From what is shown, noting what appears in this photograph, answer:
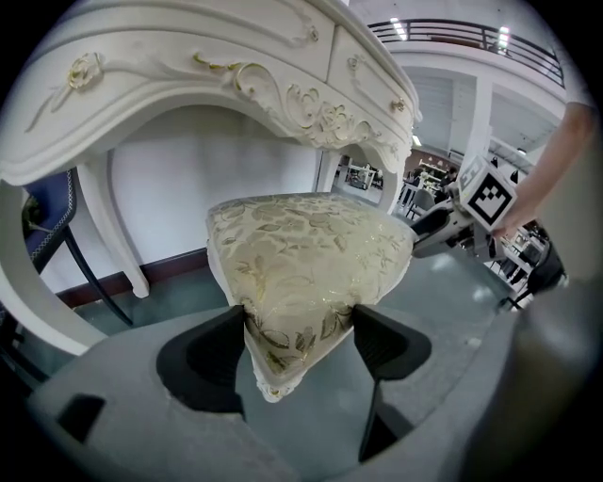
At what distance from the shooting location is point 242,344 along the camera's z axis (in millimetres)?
74

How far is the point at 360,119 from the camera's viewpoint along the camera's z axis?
195 mm

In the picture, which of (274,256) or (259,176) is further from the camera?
(259,176)

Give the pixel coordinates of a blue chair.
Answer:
(47, 220)

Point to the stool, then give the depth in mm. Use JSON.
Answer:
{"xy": [303, 246], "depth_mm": 111}

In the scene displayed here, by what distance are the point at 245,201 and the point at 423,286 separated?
1048mm

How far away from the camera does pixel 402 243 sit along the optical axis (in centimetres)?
14.3

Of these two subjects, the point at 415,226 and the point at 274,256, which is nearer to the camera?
the point at 274,256

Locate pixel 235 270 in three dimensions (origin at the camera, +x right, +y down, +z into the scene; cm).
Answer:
(-4.6, 2.3, 9.2)

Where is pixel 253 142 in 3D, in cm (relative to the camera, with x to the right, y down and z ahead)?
(-17.9, -36.4, 46.7)

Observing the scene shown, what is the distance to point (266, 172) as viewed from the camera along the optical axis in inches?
22.48

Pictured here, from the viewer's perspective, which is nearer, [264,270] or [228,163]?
[264,270]

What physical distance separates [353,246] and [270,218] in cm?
7.9

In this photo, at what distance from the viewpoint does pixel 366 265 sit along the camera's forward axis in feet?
0.36

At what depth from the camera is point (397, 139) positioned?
0.919ft

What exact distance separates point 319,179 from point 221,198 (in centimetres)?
50.2

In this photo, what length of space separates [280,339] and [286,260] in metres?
0.05

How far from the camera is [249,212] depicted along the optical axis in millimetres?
134

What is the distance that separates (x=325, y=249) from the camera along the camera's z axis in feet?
0.37
